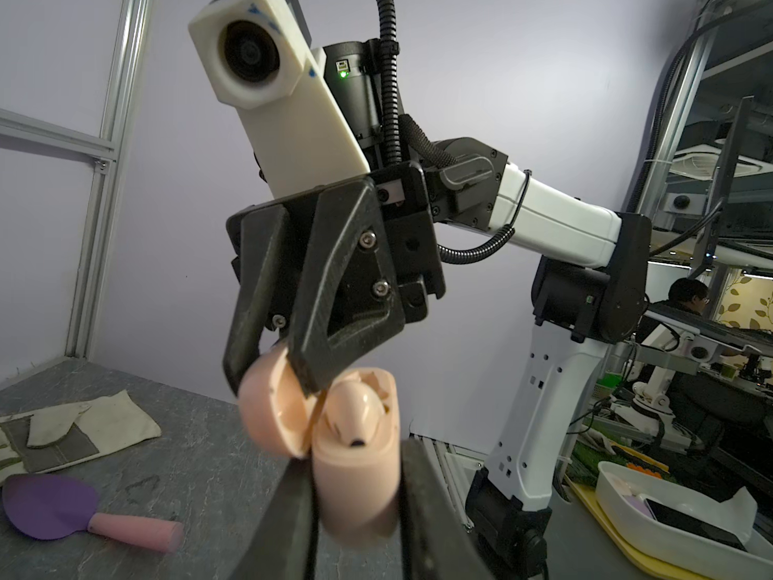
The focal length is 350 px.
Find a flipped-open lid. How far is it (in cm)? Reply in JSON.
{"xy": [272, 415], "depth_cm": 7.9}
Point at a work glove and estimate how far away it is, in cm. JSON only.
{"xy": [23, 437], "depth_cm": 47.0}
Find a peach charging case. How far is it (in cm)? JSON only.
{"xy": [355, 474], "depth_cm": 7.3}
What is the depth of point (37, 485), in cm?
40.6
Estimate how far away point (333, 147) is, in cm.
14.5
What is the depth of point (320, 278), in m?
0.11
